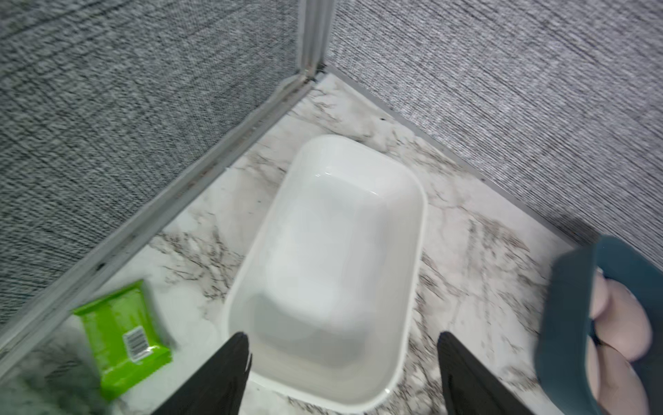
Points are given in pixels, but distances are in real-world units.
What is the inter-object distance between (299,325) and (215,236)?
133 millimetres

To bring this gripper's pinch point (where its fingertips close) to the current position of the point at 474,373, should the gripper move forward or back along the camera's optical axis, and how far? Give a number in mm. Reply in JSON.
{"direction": "back", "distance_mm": 26}

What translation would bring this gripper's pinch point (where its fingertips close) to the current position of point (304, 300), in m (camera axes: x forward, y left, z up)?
(0.167, 0.038, -0.044)

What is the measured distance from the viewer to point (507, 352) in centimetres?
29.6

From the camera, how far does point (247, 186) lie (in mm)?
296

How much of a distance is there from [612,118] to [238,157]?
19.14 inches

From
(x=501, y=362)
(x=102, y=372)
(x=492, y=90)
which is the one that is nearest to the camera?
(x=102, y=372)

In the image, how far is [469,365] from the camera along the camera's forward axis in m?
0.07

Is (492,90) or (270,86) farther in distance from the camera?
(270,86)

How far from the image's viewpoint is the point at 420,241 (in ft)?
0.82

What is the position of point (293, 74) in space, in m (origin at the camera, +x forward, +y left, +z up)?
(0.440, 0.085, 0.243)

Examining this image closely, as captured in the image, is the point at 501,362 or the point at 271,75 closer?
the point at 501,362

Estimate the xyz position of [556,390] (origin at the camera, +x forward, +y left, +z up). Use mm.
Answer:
(269, -254, -196)

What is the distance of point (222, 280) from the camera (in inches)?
9.84

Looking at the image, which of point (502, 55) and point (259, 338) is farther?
point (502, 55)

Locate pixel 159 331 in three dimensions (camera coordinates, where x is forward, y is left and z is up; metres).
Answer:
(0.221, 0.172, -0.107)

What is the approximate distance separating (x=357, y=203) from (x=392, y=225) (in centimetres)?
5.6

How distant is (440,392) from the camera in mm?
262

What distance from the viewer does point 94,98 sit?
0.20 metres

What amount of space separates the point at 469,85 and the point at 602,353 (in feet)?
1.27

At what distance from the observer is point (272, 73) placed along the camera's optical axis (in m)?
0.40

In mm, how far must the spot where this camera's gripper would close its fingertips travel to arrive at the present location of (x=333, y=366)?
183

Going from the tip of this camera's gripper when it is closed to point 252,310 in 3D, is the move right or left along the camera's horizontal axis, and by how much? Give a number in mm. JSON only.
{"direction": "left", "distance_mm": 92}

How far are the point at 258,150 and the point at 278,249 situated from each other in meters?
0.13

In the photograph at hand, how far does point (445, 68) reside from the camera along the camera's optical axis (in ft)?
1.17

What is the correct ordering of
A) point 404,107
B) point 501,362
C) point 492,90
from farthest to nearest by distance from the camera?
point 404,107, point 492,90, point 501,362

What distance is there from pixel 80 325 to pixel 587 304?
0.53m
